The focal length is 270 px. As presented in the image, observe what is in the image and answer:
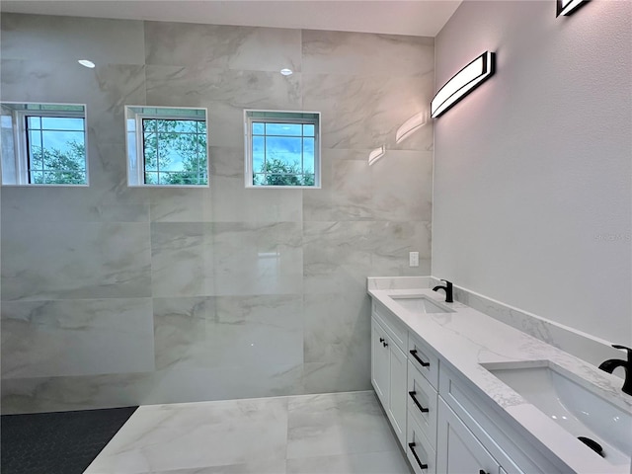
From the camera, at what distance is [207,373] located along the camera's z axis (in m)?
2.20

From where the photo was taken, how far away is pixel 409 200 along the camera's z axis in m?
2.27

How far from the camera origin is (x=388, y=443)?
70.6 inches

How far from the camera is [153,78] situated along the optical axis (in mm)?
2066

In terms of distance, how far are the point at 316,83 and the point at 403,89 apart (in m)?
0.71

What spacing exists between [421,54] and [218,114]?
1699mm

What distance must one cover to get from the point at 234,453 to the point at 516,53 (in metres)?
2.81

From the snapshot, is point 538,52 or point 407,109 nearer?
point 538,52

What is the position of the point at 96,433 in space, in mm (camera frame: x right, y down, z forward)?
(-1535, 1369, 1903)

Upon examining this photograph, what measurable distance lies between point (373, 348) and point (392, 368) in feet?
1.35

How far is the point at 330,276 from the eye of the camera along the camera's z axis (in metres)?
2.25

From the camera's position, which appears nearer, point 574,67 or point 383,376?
point 574,67

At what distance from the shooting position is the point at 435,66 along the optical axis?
2215 millimetres

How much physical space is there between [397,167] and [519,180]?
0.97 metres

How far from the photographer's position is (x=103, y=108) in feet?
6.71

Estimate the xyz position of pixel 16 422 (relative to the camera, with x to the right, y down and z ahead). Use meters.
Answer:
(-2.20, 1.36, 2.00)

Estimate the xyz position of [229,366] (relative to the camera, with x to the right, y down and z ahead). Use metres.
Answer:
(-0.70, 1.05, 2.21)

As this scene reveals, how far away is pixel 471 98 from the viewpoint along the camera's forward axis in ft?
5.82

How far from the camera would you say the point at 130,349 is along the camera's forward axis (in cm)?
214

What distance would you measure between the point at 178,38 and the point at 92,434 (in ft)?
9.61

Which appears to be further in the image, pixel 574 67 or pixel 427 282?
pixel 427 282
